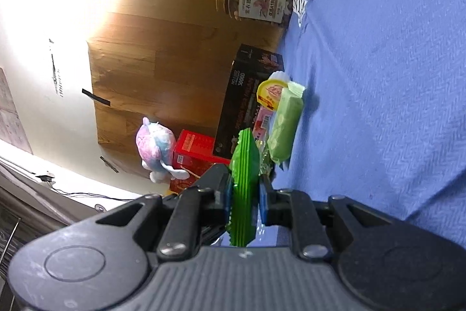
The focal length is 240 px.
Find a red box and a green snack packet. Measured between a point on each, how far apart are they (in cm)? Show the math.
Red box: pixel (194, 149), depth ≈ 67.7 cm
Green snack packet: pixel (288, 113), depth ≈ 23.1 cm
Difference in the image plane ≈ 20.5 cm
Depth difference = 67.7 - 23.1 = 44.6 cm
Distance = √(difference in the image plane² + depth difference²) = √(20.5² + 44.6²) = 49.1 cm
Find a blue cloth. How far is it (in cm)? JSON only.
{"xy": [398, 50], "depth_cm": 10.7}
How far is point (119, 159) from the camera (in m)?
0.879
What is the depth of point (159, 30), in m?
0.559
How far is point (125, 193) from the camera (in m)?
1.007
